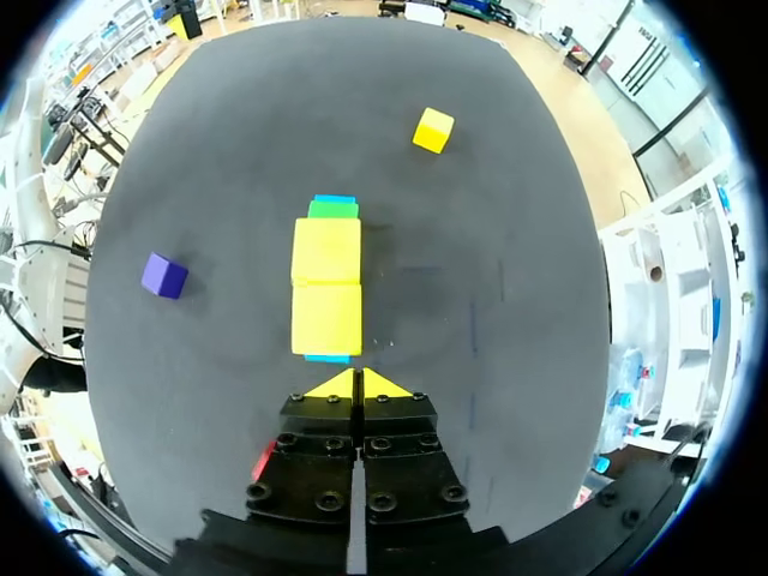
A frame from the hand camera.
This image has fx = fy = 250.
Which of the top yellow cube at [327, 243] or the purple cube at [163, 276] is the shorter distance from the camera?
the top yellow cube

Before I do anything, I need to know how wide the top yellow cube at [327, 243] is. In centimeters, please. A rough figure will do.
3 cm

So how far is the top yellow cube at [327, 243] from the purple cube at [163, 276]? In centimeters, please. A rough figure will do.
16 cm

